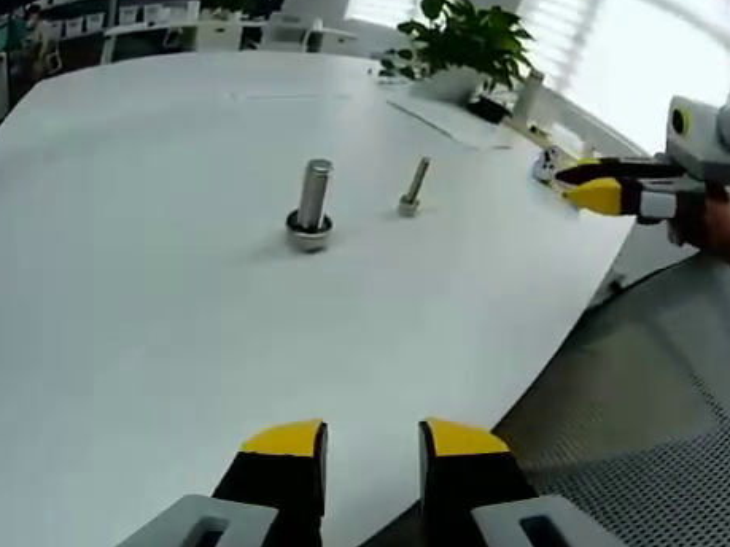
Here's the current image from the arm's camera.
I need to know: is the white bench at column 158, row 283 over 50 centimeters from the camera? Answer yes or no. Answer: no
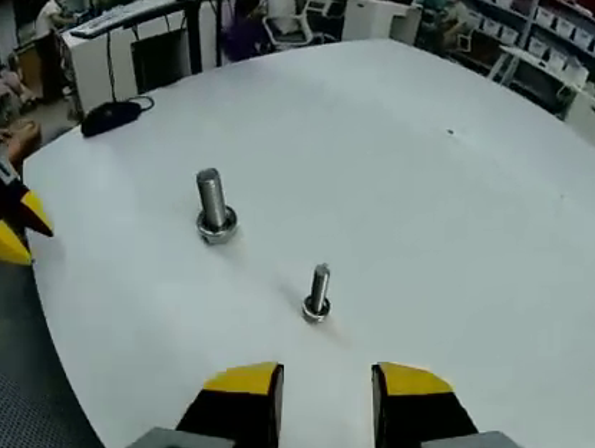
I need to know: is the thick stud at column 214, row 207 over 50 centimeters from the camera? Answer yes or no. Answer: no
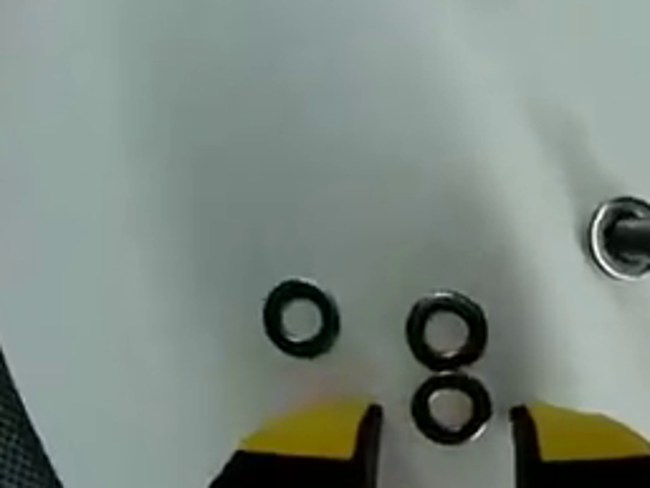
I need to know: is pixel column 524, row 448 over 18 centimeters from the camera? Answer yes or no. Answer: no
